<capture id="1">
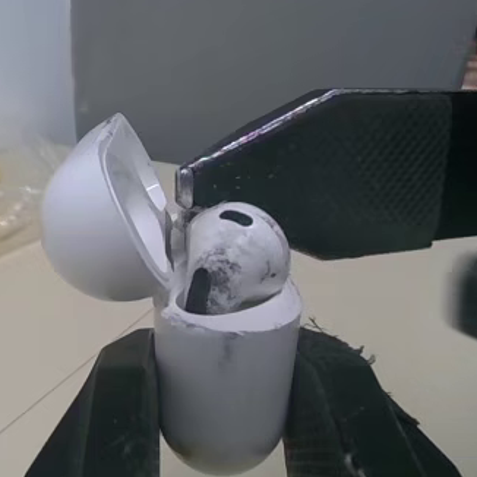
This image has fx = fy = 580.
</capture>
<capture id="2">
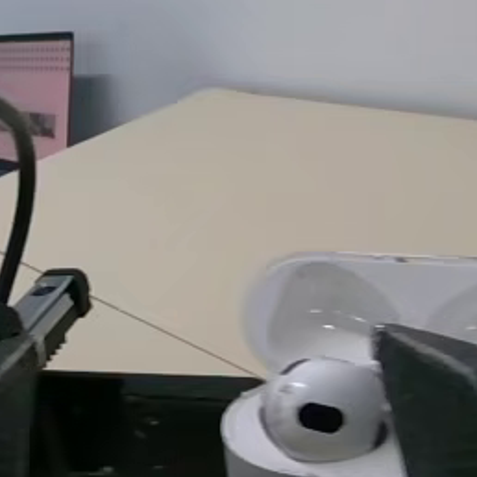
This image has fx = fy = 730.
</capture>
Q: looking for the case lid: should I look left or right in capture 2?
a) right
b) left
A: a) right
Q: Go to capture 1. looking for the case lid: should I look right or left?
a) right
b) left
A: b) left
